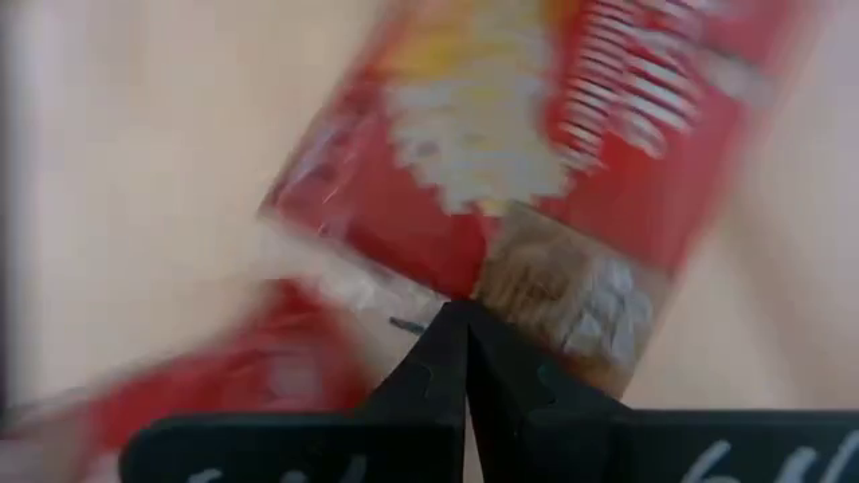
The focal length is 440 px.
does the tool need to go right to center on the popcorn bag located at (512, 163)
yes
How far should the end effector advance along its axis to be level with the popcorn bag located at (512, 163)?
1.7 cm
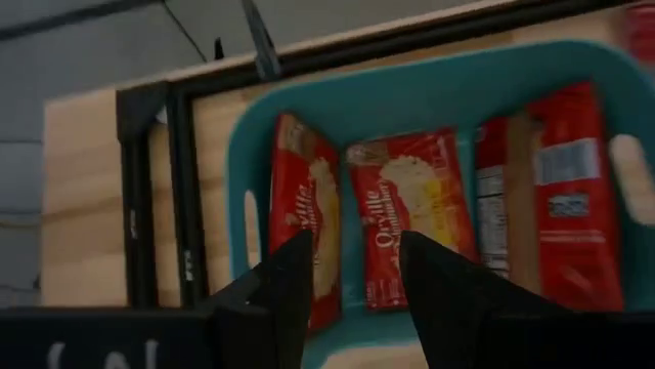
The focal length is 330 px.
does the tool need to go right to center on the popcorn bag located at (305, 158)
no
How far should the end effector advance along its axis to be level with the popcorn bag located at (305, 158)?
16.4 cm
